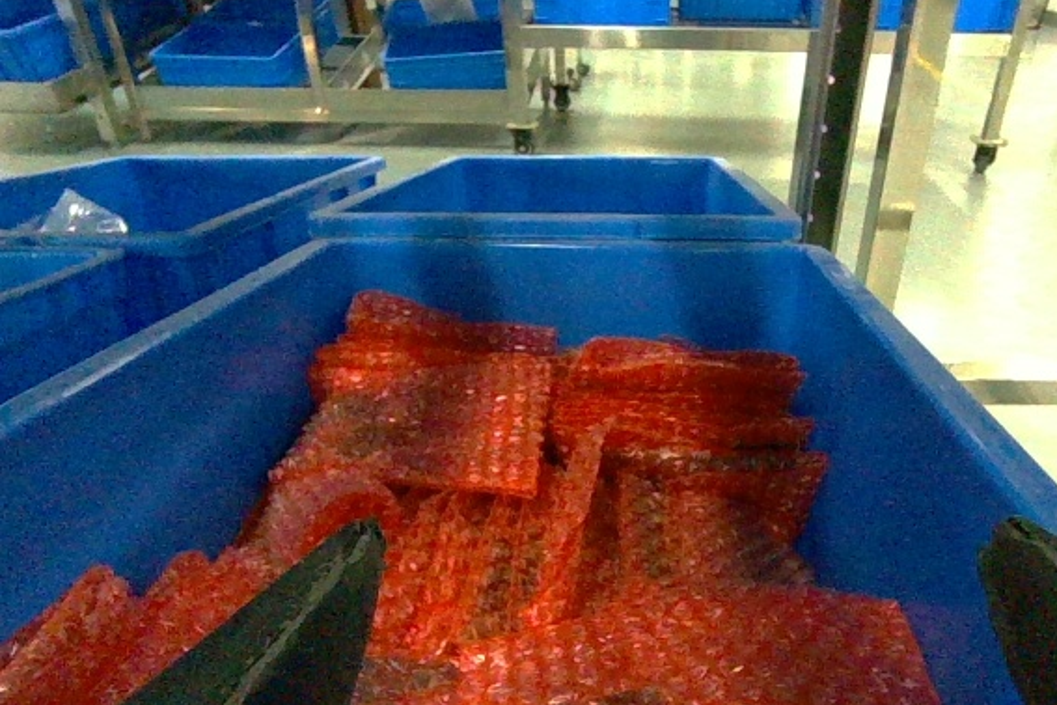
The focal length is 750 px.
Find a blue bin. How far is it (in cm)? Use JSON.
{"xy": [681, 198], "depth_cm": 96.7}
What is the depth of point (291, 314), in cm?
45.2
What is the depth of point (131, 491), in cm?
30.7
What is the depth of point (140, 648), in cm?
23.5
